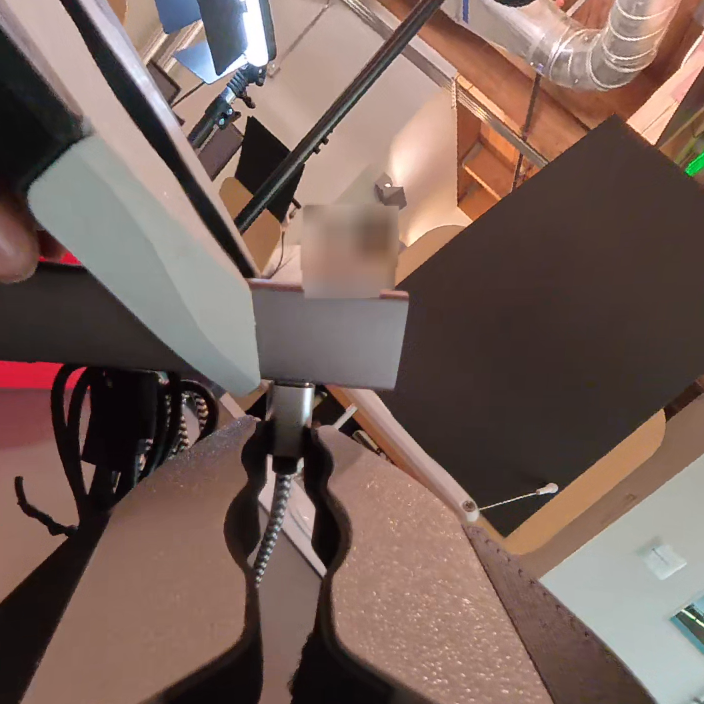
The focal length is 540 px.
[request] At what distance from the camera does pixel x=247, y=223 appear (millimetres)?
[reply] Somewhere near 1767 millimetres.
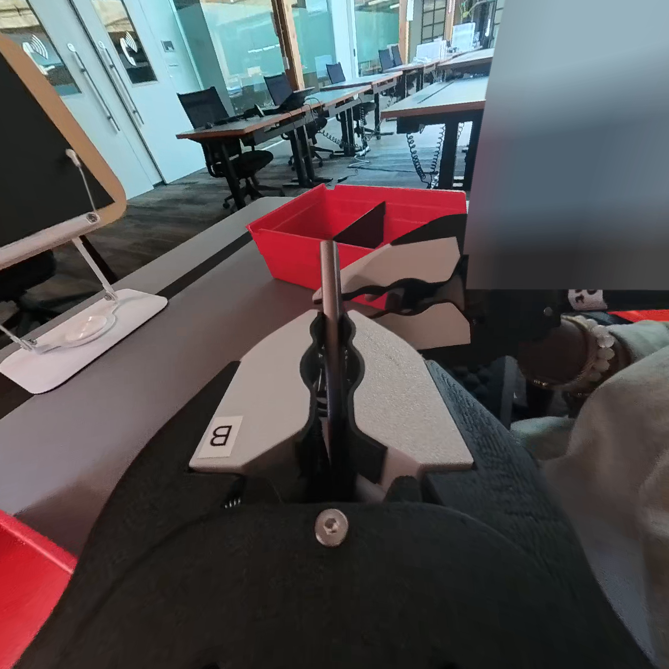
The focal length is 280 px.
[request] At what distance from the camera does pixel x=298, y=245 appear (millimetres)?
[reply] Somewhere near 412 millimetres.
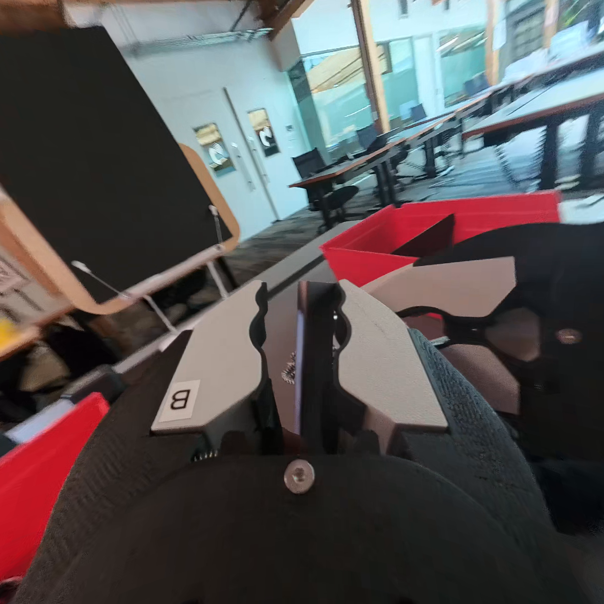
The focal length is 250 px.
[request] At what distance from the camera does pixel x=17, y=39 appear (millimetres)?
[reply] Somewhere near 416 millimetres.
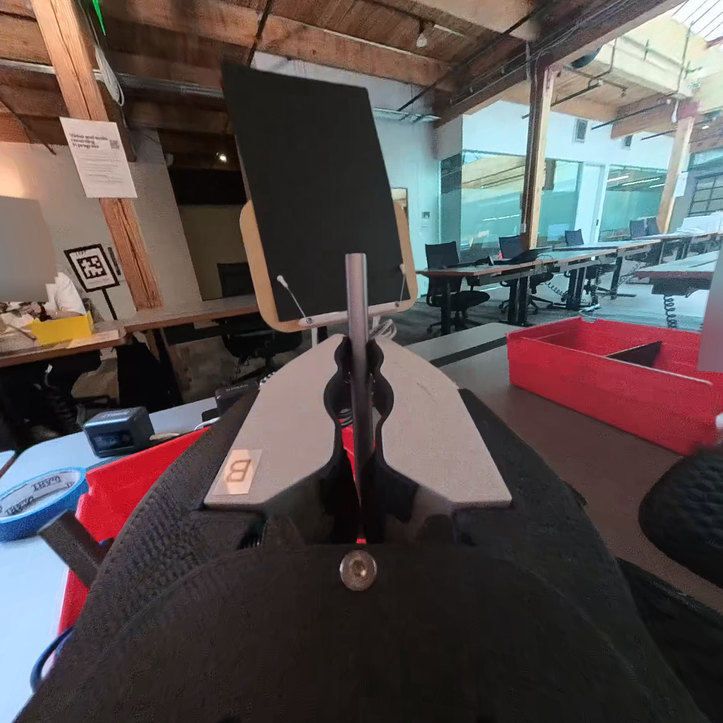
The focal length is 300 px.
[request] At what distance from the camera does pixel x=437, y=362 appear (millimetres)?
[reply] Somewhere near 740 millimetres.
